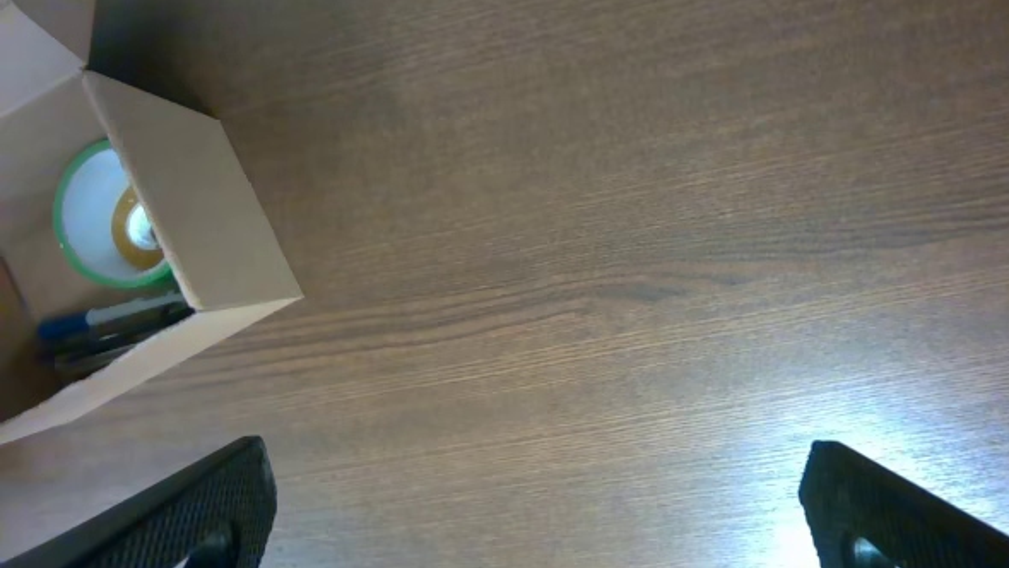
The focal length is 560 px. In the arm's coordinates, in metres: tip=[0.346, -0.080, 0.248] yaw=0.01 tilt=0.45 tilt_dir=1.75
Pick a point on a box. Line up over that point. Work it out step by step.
Box: pixel (70, 108)
Going straight down, the gripper lands at: (577, 324)
Gap right in the picture ≈ -0.275 m
Gap up in the picture ≈ 0.121 m
Picture right, in the arm's axes = (cos(yaw), sin(yaw)) = (cos(0.01), sin(0.01)) = (1.000, 0.010)
Picture up, in the arm's axes = (-sin(yaw), cos(yaw)) = (-0.010, 1.000)
Move = gap right · picture right + gap up · picture up = -0.275 · (1.000, 0.010) + 0.121 · (-0.010, 1.000) = (-0.276, 0.118) m
Goal = tip + move = (0.346, -0.080) + (-0.276, 0.118) = (0.070, 0.038) m
Distance to move = √((-0.276)² + 0.118²) = 0.300 m
Lined up before moving (within 0.02 m)? 0.300 ≥ 0.02, so no
